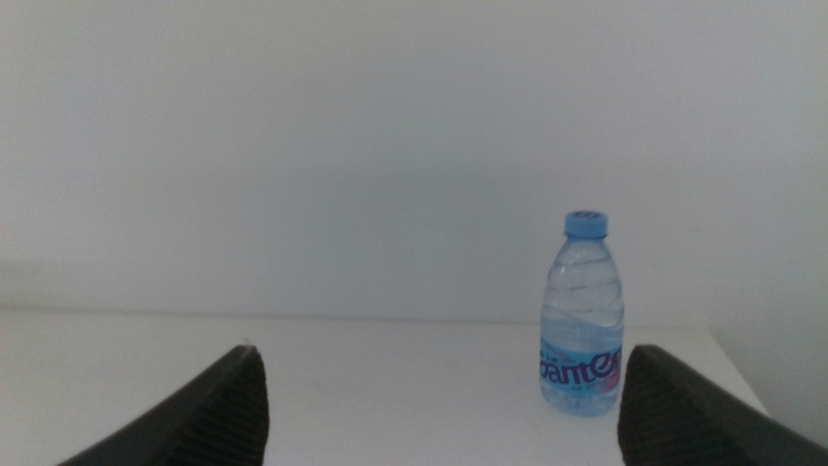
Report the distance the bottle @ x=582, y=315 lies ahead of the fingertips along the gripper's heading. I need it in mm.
304 mm
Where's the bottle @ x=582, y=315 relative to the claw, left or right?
right
